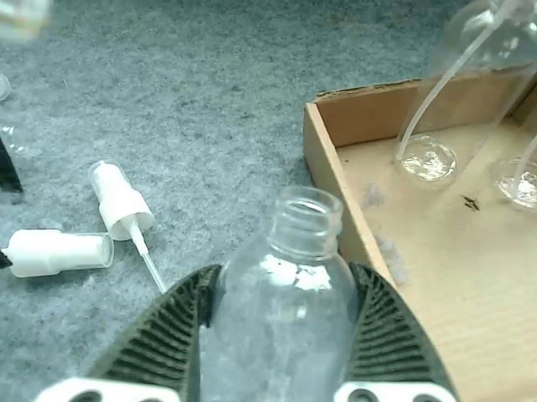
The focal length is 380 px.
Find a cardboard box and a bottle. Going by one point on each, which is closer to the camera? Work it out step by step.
Cardboard box: pixel (466, 259), depth ≈ 19.3 cm
Bottle: pixel (286, 306), depth ≈ 9.1 cm
Depths: 9.1 < 19.3
Answer: bottle
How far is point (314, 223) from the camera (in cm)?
9.0
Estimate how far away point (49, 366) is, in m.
0.165
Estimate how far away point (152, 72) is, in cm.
26.9
